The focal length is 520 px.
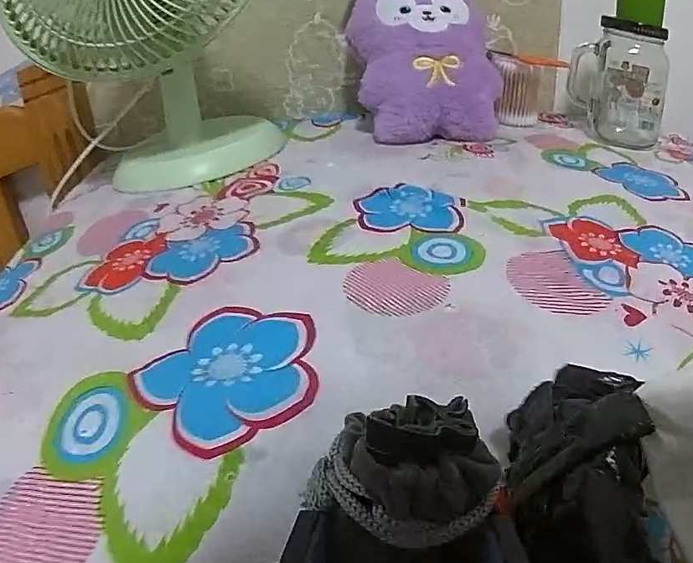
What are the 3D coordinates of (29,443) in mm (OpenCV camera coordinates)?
(-143, 63, 190)

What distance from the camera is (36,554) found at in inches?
5.65

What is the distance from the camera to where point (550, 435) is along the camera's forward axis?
0.128 meters

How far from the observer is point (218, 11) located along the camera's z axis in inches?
13.86

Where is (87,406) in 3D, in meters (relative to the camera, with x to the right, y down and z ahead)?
(-0.118, 0.050, 0.208)

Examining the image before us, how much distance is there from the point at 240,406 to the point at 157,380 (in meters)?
0.047

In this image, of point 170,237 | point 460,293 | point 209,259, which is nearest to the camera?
point 460,293

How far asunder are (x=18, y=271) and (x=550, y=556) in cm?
39.4

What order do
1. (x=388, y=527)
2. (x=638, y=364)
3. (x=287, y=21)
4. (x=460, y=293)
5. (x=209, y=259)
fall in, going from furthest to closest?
1. (x=287, y=21)
2. (x=209, y=259)
3. (x=460, y=293)
4. (x=638, y=364)
5. (x=388, y=527)

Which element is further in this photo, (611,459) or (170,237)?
(170,237)

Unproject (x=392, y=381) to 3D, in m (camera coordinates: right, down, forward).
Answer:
(0.018, 0.040, 0.204)

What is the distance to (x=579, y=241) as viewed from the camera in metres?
0.296

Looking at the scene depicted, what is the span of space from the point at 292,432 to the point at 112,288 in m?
0.174

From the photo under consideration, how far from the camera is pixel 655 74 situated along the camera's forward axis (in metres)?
0.433

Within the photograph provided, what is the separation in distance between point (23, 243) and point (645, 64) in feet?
2.507

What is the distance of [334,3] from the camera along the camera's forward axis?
0.526 metres

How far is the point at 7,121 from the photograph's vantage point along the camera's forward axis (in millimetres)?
503

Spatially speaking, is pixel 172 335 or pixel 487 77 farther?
pixel 487 77

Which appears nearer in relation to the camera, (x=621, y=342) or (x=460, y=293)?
(x=621, y=342)

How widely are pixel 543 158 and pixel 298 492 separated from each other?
378 millimetres

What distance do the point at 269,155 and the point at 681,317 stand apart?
14.47 inches

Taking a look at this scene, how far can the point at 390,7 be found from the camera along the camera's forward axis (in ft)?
1.511

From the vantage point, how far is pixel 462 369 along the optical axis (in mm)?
207
